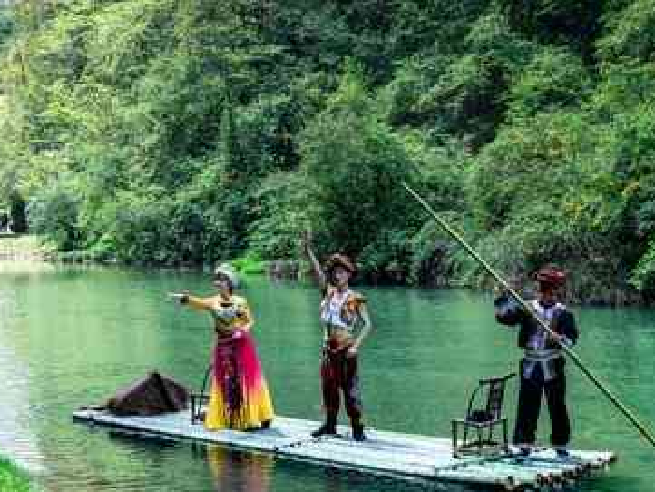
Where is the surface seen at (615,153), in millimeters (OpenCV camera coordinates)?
(7774, -2491, 33470)

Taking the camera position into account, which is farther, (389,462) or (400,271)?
(400,271)

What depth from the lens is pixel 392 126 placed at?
51834 millimetres

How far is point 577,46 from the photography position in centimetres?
4985

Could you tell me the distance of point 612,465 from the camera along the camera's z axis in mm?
13248

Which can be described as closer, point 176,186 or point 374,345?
point 374,345

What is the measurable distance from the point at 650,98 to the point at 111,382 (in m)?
20.6

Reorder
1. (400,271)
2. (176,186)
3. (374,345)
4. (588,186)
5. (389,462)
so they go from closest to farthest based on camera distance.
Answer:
1. (389,462)
2. (374,345)
3. (588,186)
4. (400,271)
5. (176,186)

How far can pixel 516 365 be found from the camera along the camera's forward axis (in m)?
21.6

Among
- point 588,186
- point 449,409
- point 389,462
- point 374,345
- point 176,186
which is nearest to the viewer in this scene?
point 389,462

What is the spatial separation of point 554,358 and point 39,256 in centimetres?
5518

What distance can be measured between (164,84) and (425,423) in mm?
46125

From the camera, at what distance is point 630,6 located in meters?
42.5

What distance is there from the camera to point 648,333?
2653cm

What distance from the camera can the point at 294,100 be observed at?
56.6 m

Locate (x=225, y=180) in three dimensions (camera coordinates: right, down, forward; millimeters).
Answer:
(-4511, -2895, 56016)

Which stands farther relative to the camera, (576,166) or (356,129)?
(356,129)

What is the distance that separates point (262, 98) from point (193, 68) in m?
4.21

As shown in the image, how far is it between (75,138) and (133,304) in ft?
118

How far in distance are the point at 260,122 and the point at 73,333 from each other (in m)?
29.0

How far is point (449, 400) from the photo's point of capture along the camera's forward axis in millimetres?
18085

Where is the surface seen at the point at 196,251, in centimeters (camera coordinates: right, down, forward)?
(-581, 26, 5597)

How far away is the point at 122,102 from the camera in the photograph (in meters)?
66.0
